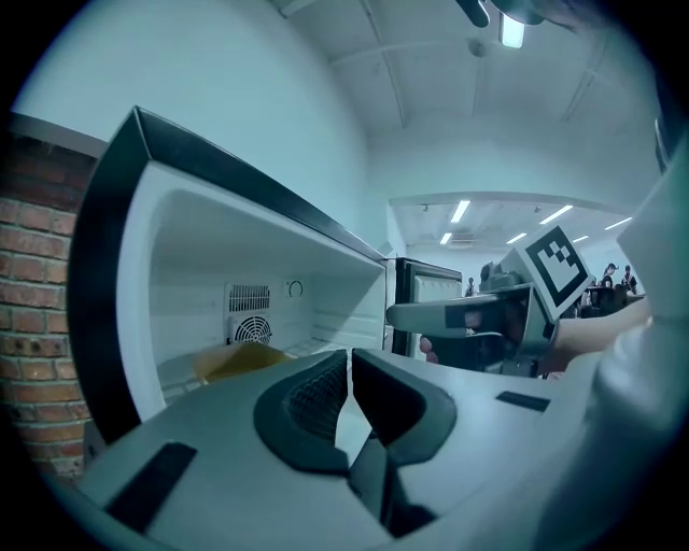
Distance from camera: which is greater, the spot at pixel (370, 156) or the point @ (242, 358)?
The spot at pixel (370, 156).
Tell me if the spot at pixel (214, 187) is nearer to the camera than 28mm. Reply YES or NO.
NO.
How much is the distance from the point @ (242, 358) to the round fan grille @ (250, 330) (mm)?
About 62mm.
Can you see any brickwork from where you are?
Yes, there's a reddish brick wall on the left.
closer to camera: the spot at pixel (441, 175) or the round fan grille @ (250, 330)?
The round fan grille @ (250, 330).
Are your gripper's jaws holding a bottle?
No, there's no bottle between my gripper's jaws.
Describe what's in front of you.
My gripper is in front of an open, white-lined compartment that looks like a fridge or freezer, with a vent at the back and something yellowish inside. To the right, an arm is near another gripper-like device with a black-and-white square marker on it. Behind that is a bright room with ceiling lights and a few people in the distance, and there's a brick wall on the left.
